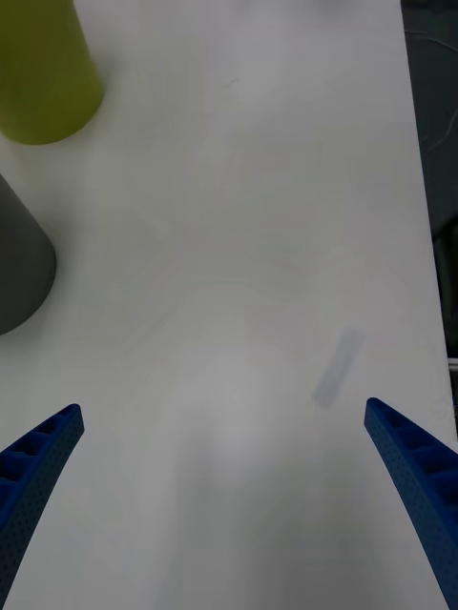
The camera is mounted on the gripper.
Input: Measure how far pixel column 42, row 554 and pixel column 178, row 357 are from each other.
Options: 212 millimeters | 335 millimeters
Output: 212 millimeters
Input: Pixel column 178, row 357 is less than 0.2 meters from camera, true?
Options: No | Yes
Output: No
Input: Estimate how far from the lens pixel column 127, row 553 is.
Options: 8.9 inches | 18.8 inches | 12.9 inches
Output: 12.9 inches
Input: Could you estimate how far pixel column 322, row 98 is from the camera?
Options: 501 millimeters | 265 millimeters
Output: 501 millimeters
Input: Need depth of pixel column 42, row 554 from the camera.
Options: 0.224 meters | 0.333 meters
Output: 0.333 meters
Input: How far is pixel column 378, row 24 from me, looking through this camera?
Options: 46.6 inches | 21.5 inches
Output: 21.5 inches
